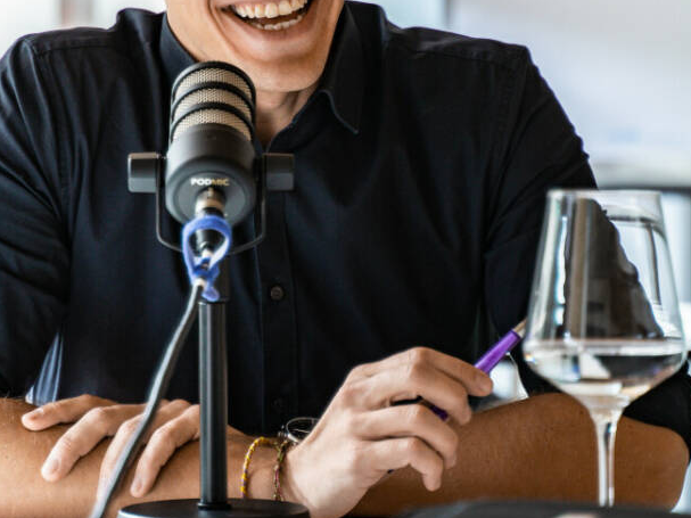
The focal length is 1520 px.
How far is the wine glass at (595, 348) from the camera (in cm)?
101.8
